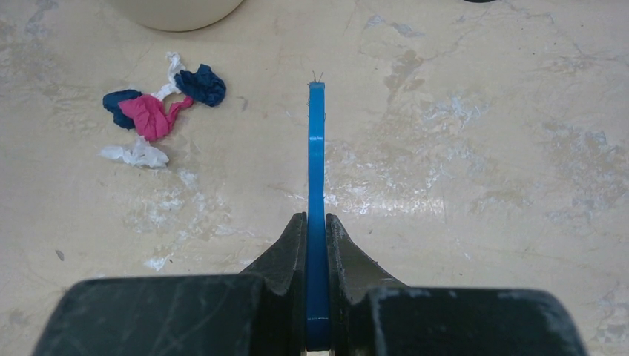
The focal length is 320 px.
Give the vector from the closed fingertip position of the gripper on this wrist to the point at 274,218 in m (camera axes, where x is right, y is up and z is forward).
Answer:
(-0.050, -0.014, 0.215)

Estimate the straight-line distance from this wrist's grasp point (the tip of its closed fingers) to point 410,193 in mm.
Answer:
239

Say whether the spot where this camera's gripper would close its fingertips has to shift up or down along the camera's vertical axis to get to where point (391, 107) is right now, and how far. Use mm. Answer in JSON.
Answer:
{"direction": "up", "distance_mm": 114}

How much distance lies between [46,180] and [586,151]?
24.83 inches

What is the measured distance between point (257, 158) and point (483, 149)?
0.860ft

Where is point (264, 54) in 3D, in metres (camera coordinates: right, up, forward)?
(-0.069, 0.157, 0.394)

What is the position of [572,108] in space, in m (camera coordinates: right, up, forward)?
(0.297, 0.087, 0.375)

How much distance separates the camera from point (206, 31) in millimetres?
401

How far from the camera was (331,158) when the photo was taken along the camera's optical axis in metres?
0.372

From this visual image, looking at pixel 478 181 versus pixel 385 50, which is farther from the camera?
pixel 385 50

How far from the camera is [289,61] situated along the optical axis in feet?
1.287

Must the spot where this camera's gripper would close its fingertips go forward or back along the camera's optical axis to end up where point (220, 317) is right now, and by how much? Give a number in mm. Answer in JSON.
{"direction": "back", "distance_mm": 116}

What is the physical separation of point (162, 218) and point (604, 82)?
54.3 cm

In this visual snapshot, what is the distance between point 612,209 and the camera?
355 millimetres

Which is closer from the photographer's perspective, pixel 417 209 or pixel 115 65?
pixel 417 209

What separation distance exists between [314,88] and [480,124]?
0.280 m

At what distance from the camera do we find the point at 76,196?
1.220 feet

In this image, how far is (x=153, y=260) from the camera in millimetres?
358

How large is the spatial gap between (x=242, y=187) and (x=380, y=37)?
0.246 meters

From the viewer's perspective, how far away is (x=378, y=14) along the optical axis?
400 mm

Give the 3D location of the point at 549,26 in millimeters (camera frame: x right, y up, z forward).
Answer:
(282, 192, 392)

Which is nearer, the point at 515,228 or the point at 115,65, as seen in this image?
the point at 515,228

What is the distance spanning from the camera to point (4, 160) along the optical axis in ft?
1.249

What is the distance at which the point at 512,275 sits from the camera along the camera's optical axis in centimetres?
34.7

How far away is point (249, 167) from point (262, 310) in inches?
13.66
